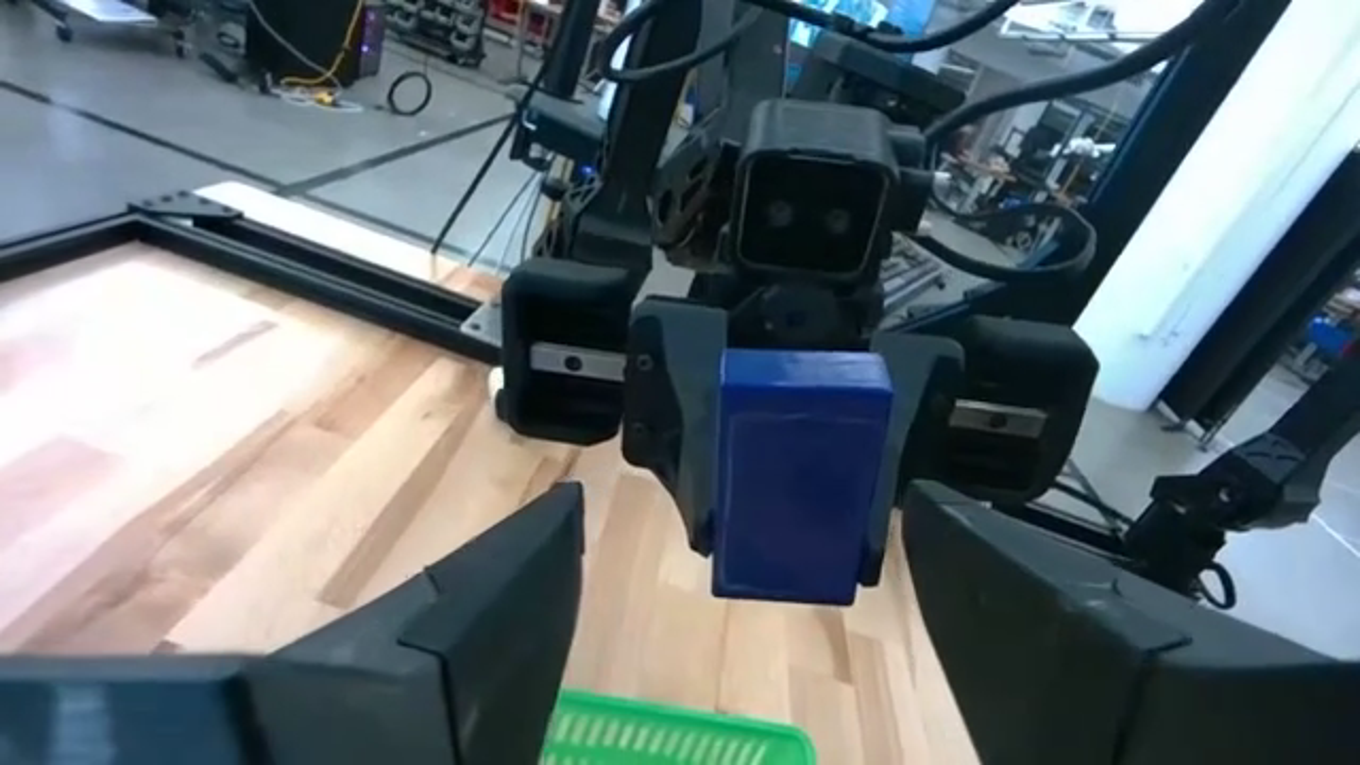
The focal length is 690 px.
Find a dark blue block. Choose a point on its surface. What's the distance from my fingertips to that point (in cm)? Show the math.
Where the fingertips would meet: at (750, 509), depth ≈ 11.0 cm
Dark blue block: at (804, 402), depth ≈ 13.6 cm
Forward = object depth - fingertip depth = 13.6 - 11.0 = 2.6 cm
Right of the fingertips ≈ 1.3 cm
Down from the fingertips ≈ -1.6 cm
Distance = sqrt(forward^2 + right^2 + down^2) = sqrt(2.6^2 + 1.3^2 + (-1.6)^2) = 3.3 cm
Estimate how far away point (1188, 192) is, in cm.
333.1
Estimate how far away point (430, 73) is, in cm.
491.0
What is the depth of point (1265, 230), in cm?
332.3
